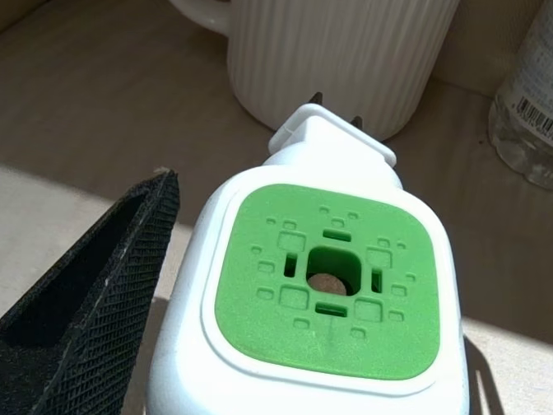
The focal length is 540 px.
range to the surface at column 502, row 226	8.4 inches
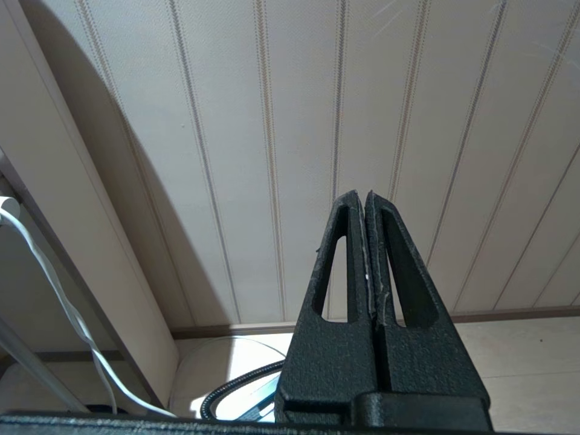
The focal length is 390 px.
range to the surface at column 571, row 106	26.2 inches
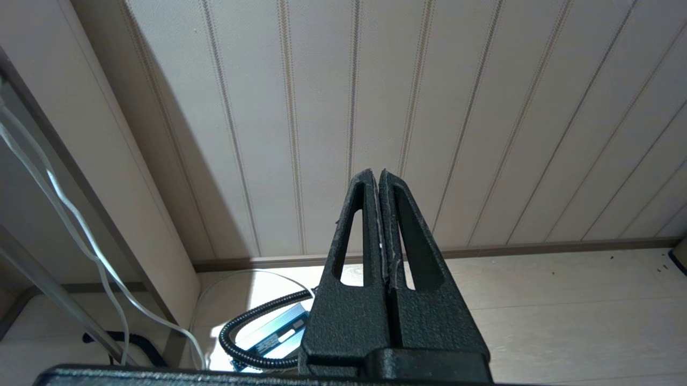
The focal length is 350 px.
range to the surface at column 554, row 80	27.4 inches
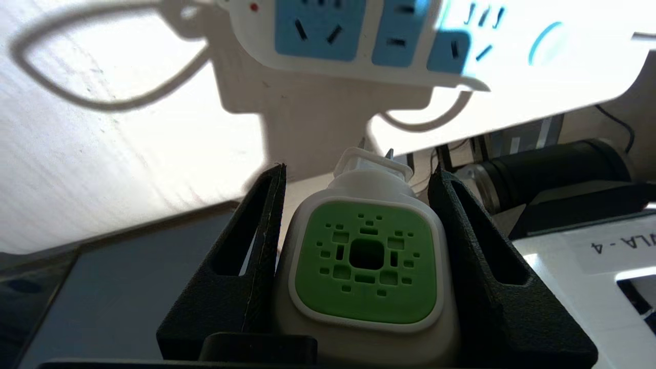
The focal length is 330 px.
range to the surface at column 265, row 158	9.1 inches
